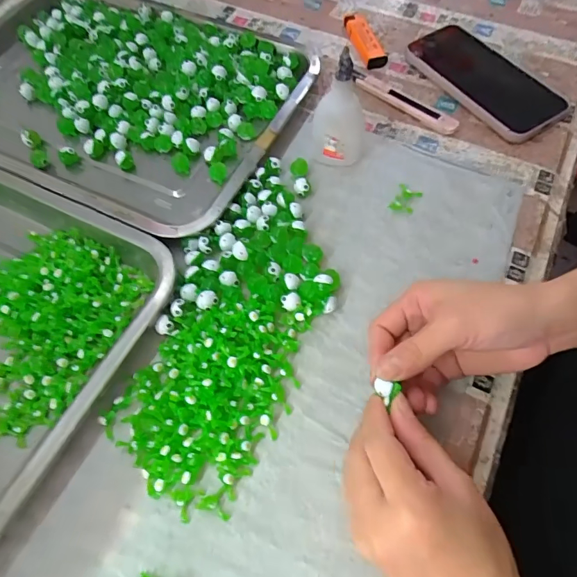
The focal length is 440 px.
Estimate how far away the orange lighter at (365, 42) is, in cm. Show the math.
Opposite edges: (349, 14), (380, 68)
Physical size parallel to the image plane: about 6.6 cm
Size in pixels = sqrt((380 - 349)^2 + (68 - 14)^2) = 62 px
Distance = focal length * physical size / size in pixels = 440 * 6.6 / 62 = 46.8 cm
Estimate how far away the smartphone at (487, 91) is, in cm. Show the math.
Opposite edges: (416, 39), (546, 127)
Physical size parallel to the image plane: about 15.5 cm
Size in pixels = sqrt((546 - 416)^2 + (127 - 39)^2) = 157 px
Distance = focal length * physical size / size in pixels = 440 * 15.5 / 157 = 43.4 cm
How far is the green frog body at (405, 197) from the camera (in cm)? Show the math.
Opposite edges: (408, 187), (395, 212)
Physical size parallel to the image plane: about 2.4 cm
Size in pixels = sqrt((408 - 395)^2 + (212 - 187)^2) = 28 px
Distance = focal length * physical size / size in pixels = 440 * 2.4 / 28 = 37.7 cm
